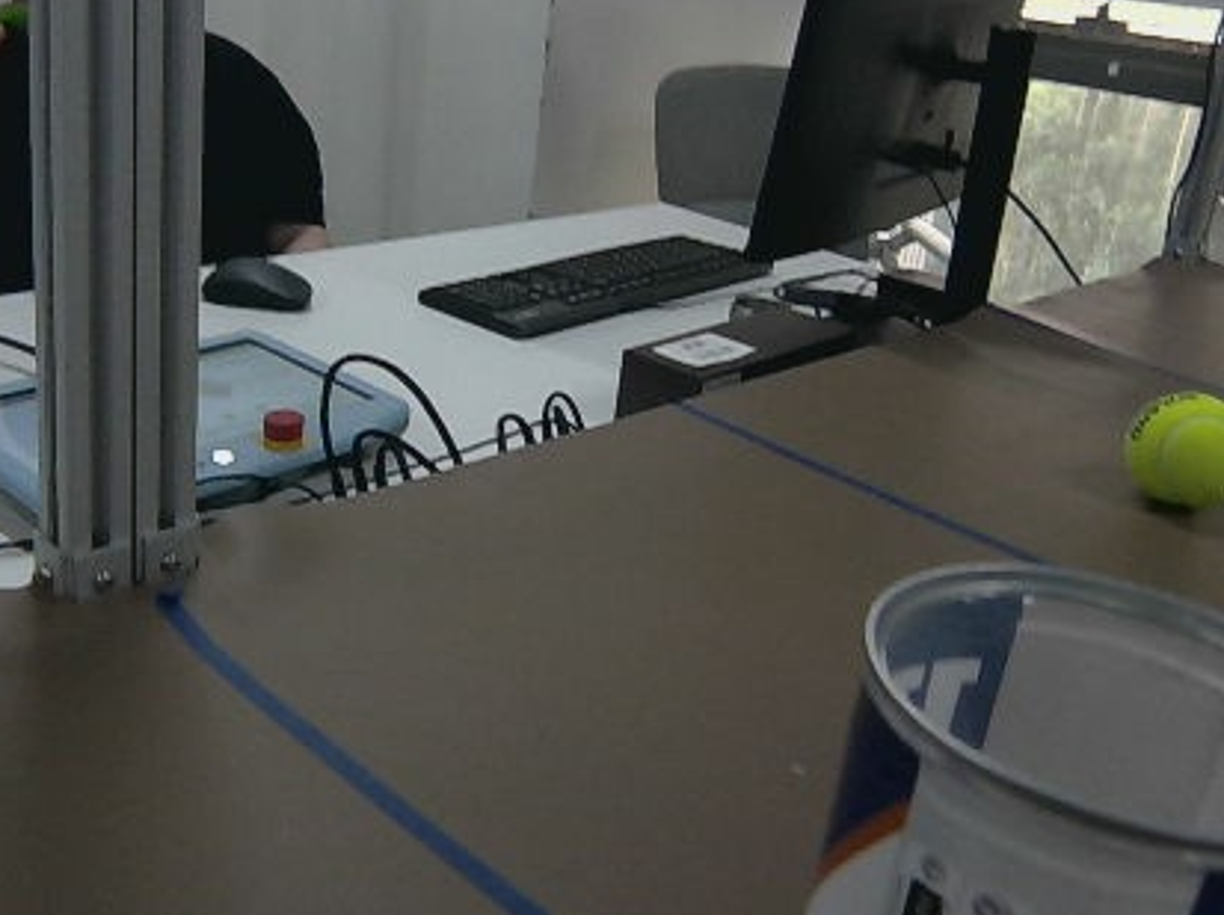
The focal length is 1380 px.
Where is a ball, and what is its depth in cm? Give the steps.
Position in the image: (1189, 442)
Endpoints: (1188, 392), (1188, 507)
Span in pixels = 507 - 392 = 115 px
Real span ≈ 6.7 cm
Depth = focal length · real span / span in pixels = 1380 · 6.7 / 115 = 80.4 cm
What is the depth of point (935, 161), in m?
1.35
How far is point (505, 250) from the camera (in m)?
1.64
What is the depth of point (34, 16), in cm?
52.2
